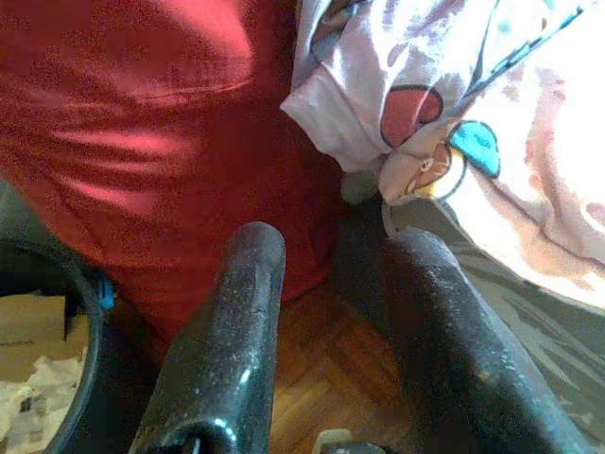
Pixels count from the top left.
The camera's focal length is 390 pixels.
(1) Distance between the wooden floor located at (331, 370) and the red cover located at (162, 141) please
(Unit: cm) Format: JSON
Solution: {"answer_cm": 46.5}
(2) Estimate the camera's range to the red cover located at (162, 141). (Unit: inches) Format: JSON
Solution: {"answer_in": 13.4}
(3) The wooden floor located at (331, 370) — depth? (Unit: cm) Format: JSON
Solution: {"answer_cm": 63.5}
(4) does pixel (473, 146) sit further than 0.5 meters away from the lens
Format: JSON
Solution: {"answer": false}
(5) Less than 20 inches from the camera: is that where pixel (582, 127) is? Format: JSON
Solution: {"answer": true}
